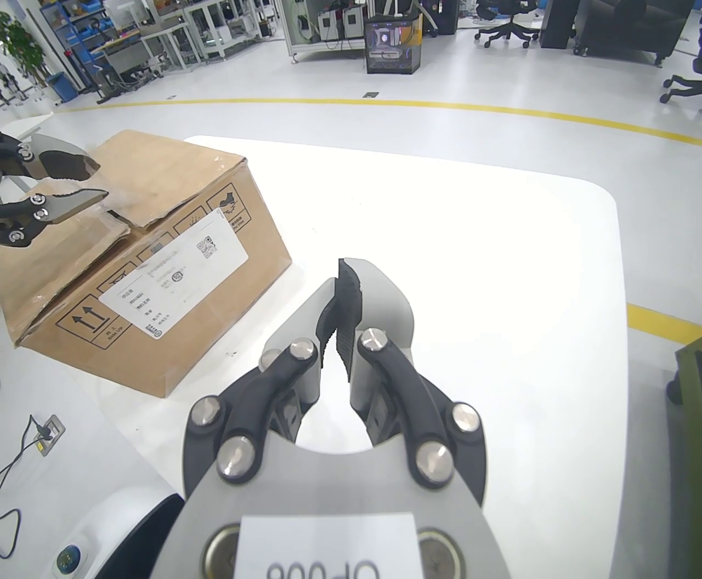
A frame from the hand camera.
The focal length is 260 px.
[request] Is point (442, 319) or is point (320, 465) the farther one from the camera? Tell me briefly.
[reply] From the camera's viewpoint, the farther of point (442, 319) and point (320, 465) is point (442, 319).
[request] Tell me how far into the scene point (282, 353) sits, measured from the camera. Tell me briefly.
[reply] The camera sees point (282, 353) at a depth of 8.5 cm.
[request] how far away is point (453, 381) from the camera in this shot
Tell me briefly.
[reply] The range from the camera to point (453, 381) is 25.5 cm.
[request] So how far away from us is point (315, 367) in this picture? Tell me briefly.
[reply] From the viewpoint of this photo, point (315, 367) is 8.4 cm away.
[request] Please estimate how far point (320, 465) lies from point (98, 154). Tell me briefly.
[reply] Taking depth into account, point (320, 465) and point (98, 154) are 47.1 cm apart.
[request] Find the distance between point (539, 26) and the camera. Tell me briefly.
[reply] In this image, the depth of point (539, 26) is roughly 236.6 cm.
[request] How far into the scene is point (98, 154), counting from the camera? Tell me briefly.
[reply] From where the picture was taken, point (98, 154) is about 33.6 cm away.
